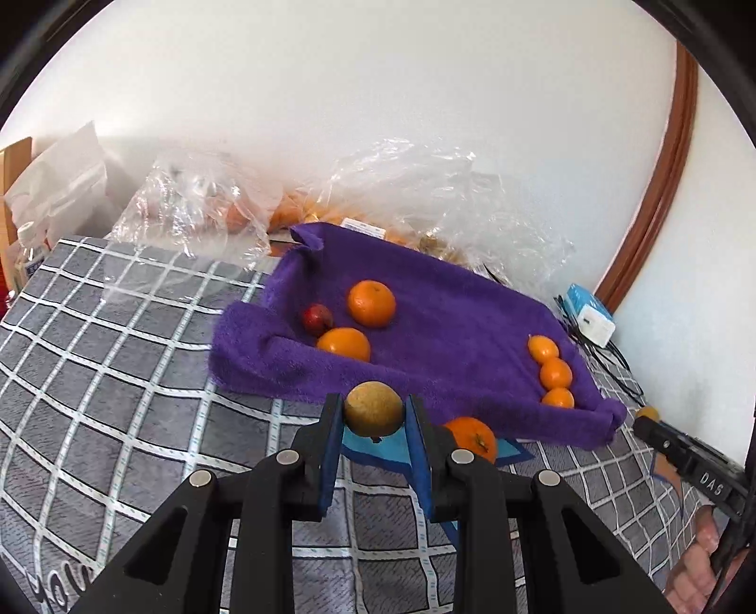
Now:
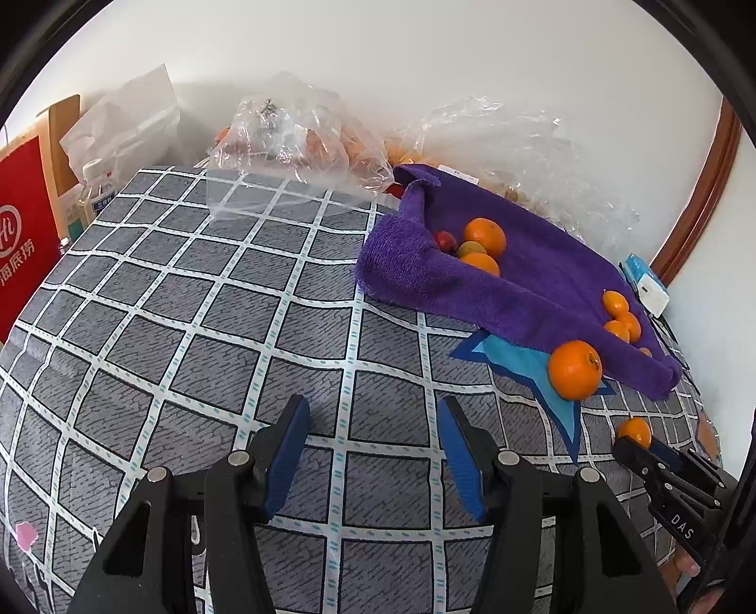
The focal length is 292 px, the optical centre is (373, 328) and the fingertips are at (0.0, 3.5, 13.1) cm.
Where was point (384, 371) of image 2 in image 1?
[222, 466]
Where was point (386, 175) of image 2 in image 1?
[266, 244]
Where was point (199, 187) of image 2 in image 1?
[103, 263]
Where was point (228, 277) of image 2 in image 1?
[108, 366]
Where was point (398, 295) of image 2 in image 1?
[251, 384]
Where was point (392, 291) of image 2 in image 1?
[242, 380]
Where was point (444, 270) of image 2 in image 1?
[287, 359]
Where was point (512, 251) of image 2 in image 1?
[416, 308]
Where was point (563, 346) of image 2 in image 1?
[447, 425]
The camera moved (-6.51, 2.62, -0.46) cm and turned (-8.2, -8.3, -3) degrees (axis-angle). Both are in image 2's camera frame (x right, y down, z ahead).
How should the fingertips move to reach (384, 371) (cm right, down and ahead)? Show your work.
Match in image 1: (222, 466)
Lens distortion: too large to triangulate
Depth ≈ 14.1 cm
Right of the camera = (x − centre x) × depth ÷ focal length = (384 − 373) × 14.1 ÷ 292 = 0.5 cm
Down from the camera = (y − centre y) × depth ÷ focal length = (371 − 328) × 14.1 ÷ 292 = 2.1 cm
Offset = (right, down, depth) − fingertips = (0.5, 2.1, 14.1) − (0.0, 3.5, 13.1) = (0.5, -1.4, 1.0) cm
Between the fingers? maybe
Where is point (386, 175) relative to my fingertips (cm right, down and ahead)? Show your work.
Match in image 1: (266, 244)
Lens distortion: too large to triangulate
Depth ≈ 22.7 cm
Right of the camera ≈ 1.1 cm
Down from the camera ≈ -13.2 cm
Offset = (right, down, depth) − fingertips = (1.1, -13.2, 22.7) − (0.0, 3.5, 13.1) = (1.1, -16.7, 9.6) cm
Between the fingers? no
